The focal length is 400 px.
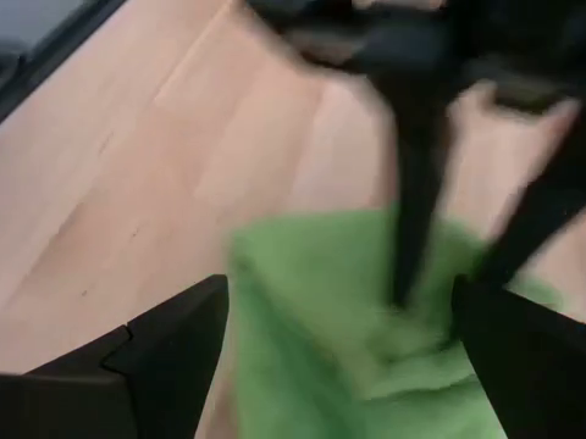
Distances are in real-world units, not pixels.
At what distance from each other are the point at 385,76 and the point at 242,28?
8.32 inches

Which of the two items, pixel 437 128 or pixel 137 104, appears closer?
pixel 437 128

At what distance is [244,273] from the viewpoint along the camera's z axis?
0.586ft

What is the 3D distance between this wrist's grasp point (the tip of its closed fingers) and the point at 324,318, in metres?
0.053

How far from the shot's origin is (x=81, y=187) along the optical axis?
0.196 m

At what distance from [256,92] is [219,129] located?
4.2 cm

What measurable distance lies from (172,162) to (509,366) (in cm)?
18.2

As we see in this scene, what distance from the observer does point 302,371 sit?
153 mm

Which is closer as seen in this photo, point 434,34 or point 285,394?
point 434,34

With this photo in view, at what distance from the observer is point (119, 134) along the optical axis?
21.7 cm

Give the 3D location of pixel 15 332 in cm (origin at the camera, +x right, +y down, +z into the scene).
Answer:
(-10.7, 4.4, 15.7)

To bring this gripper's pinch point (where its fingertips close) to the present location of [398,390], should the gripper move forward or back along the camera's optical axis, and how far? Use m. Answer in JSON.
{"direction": "forward", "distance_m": 0.039}

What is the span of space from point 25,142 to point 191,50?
0.380 ft

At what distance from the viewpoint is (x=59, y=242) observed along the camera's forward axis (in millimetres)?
179

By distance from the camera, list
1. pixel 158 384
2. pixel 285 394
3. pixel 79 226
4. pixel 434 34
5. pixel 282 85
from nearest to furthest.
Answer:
pixel 158 384 → pixel 434 34 → pixel 285 394 → pixel 79 226 → pixel 282 85

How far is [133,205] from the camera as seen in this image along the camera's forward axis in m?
0.196

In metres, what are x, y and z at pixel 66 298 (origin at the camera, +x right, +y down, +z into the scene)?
(-0.093, 0.033, 0.167)

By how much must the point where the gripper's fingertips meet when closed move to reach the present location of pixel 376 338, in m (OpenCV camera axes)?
(0.017, 0.027, 0.044)

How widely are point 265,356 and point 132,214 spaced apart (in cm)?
9.4

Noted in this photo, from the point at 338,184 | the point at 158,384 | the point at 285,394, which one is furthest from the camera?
the point at 338,184

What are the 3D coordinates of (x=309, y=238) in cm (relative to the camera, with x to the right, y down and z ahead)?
(0.7, 0.8, 17.6)

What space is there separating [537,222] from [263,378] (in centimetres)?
11.0

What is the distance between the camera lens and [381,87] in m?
0.115

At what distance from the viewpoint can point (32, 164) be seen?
0.650 feet

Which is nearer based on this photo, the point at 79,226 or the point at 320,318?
the point at 320,318

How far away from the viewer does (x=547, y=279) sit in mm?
217

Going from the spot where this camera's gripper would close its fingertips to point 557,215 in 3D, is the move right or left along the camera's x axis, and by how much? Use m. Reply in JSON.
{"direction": "right", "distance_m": 0.056}
